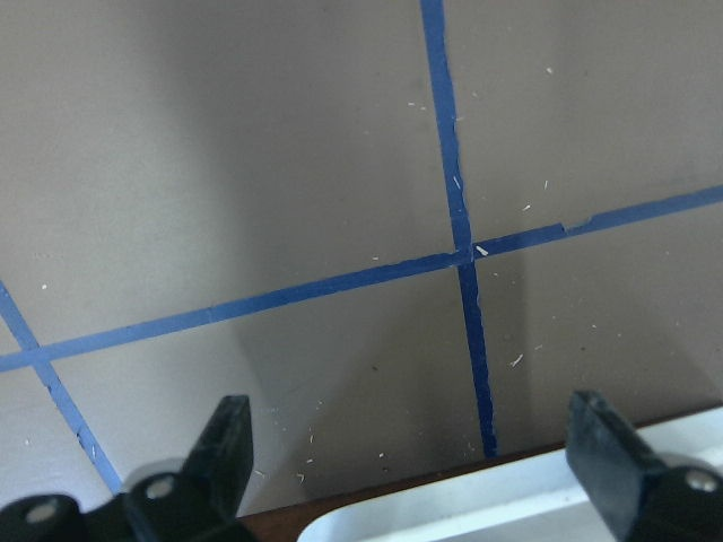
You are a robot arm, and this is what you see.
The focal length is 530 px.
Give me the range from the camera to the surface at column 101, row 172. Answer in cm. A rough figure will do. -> Depth: 25 cm.
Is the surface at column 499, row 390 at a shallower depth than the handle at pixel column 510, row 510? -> no
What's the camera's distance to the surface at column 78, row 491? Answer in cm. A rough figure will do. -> The depth is 33 cm.
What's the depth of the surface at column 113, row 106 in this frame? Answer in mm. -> 234 mm, roughly.
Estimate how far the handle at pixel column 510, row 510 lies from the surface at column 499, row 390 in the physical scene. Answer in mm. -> 90 mm or so.
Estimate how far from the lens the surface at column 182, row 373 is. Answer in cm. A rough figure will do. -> It's 30 cm away.
